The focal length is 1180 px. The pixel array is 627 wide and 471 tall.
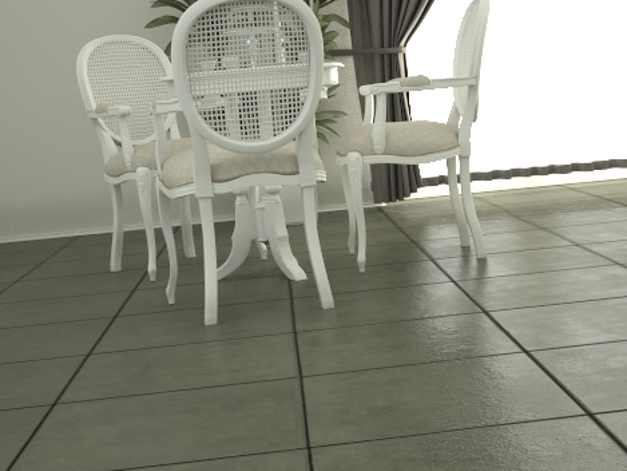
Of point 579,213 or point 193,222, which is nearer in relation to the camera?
point 579,213

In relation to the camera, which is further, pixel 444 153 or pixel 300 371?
pixel 444 153

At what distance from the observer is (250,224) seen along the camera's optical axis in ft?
15.7

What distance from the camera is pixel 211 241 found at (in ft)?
12.7

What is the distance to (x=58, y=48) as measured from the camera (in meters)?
7.07

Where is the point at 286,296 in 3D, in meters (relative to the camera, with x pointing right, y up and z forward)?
(-0.09, -0.22, 4.27)

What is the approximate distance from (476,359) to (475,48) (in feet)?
6.32

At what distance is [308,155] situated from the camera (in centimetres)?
390

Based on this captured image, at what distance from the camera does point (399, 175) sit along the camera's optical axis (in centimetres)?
696

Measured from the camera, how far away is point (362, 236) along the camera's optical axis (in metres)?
4.65

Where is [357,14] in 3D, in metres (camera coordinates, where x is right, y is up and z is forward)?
(0.26, 1.31, 6.94)

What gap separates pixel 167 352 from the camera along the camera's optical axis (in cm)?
350

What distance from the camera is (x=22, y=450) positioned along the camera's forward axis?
2629 mm

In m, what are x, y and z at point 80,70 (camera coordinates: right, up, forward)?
(-1.03, 0.74, 5.33)

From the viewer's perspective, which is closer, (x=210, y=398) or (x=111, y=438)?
(x=111, y=438)

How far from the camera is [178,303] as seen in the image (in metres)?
4.36

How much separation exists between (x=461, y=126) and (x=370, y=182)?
2.51 metres

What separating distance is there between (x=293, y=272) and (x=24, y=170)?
304cm

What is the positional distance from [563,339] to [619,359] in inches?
11.5

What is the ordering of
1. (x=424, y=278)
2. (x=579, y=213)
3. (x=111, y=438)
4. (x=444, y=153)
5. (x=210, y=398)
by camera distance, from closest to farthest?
(x=111, y=438), (x=210, y=398), (x=424, y=278), (x=444, y=153), (x=579, y=213)

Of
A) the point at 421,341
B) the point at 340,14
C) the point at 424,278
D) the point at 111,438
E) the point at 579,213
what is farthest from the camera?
the point at 340,14

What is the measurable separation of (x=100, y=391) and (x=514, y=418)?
3.79 feet

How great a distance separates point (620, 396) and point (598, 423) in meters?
0.20
